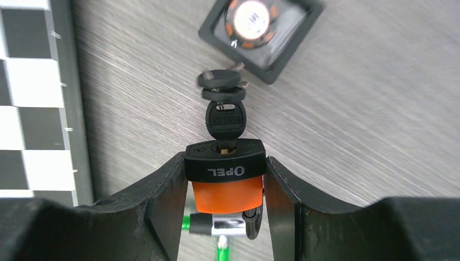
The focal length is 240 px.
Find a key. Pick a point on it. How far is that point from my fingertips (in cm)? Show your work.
Where the fingertips would meet: pixel (226, 157), depth ≈ 14.9 cm
Key: pixel (222, 80), depth ≈ 12.7 cm
Ahead = object depth - fingertip depth = 12.7 - 14.9 = -2.2 cm
Right of the fingertips ≈ -0.2 cm
Down from the fingertips ≈ -4.4 cm
Straight-line distance = √(ahead² + right² + down²) = √((-2.2)² + (-0.2)² + (-4.4)²) = 4.9 cm
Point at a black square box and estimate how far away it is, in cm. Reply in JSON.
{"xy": [213, 29], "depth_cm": 17.8}
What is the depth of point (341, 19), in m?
0.191
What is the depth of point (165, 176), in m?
0.100
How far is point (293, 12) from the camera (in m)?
0.181
